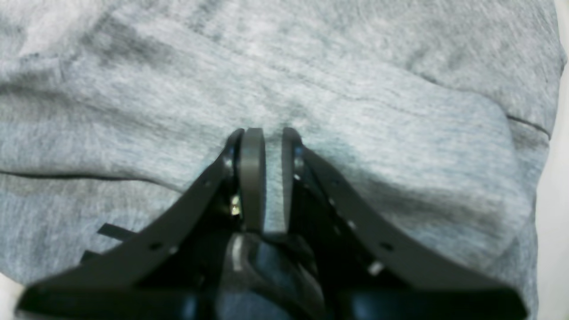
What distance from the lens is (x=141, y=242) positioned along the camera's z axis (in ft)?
0.195

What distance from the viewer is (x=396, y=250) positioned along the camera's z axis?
0.188 ft

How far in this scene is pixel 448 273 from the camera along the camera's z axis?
0.166 feet

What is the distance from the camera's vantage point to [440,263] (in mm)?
54
